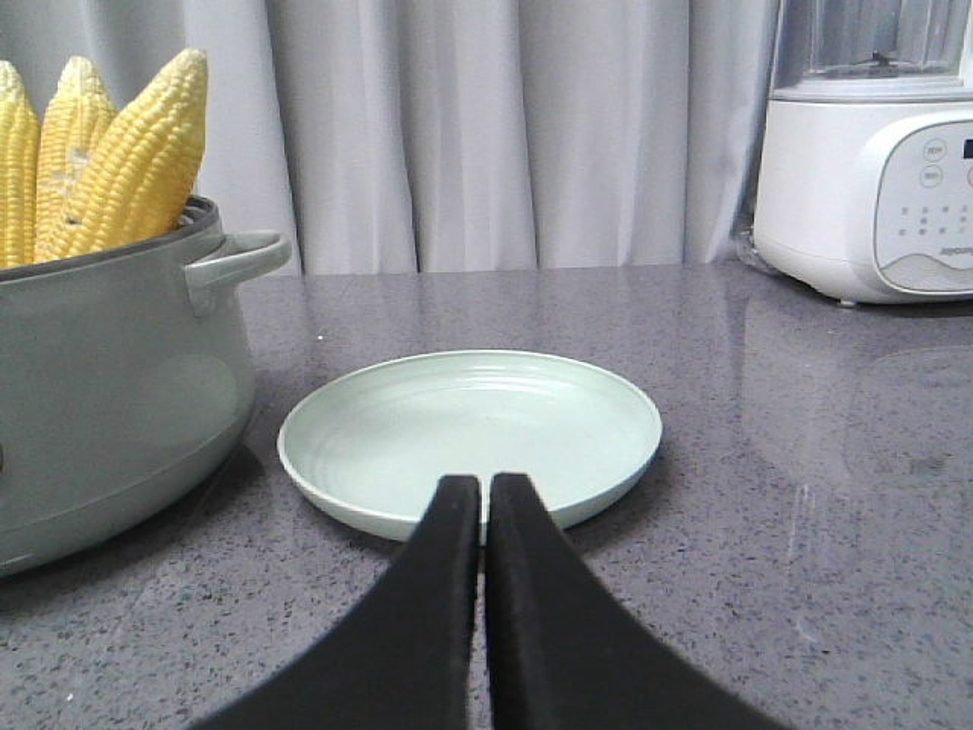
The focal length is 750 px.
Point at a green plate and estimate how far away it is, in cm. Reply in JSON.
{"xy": [458, 418], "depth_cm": 44.3}
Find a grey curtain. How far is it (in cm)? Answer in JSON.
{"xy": [532, 137], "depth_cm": 76.7}
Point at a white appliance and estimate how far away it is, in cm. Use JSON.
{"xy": [874, 169], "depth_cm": 56.9}
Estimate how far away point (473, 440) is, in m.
0.420
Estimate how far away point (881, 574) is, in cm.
31.4
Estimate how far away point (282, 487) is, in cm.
39.2
